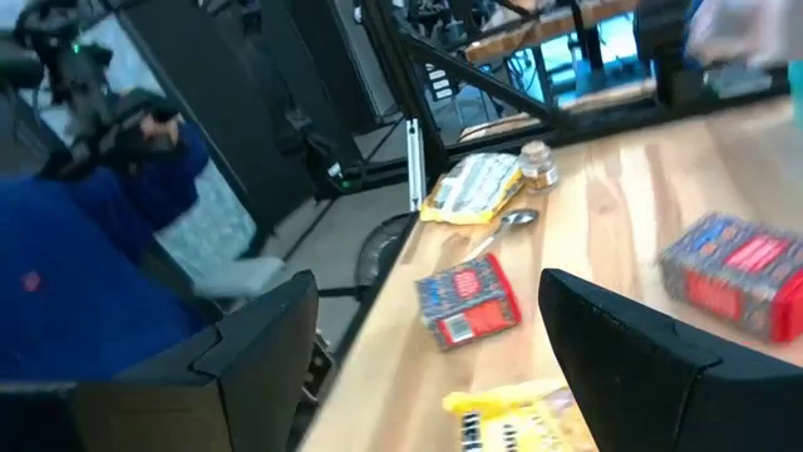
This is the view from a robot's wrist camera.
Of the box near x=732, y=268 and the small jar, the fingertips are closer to the box.
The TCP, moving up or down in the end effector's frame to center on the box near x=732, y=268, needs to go 0.069 metres down.
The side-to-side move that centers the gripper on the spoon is 0.135 metres right.
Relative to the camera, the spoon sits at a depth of 0.488 metres.
